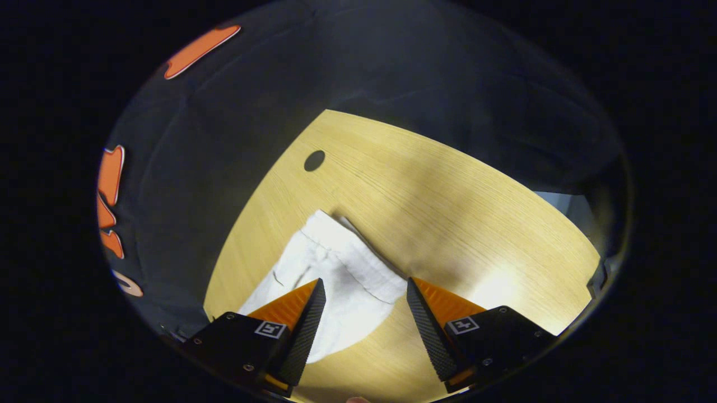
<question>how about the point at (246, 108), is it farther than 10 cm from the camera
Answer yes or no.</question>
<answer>yes</answer>
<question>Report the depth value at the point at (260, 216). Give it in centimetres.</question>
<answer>37.8</answer>
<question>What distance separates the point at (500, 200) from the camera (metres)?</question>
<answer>0.172</answer>
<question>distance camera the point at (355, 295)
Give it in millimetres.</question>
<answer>207</answer>
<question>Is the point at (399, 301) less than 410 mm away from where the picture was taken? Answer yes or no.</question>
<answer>yes</answer>
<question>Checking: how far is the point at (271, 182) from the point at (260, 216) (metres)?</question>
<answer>0.099</answer>
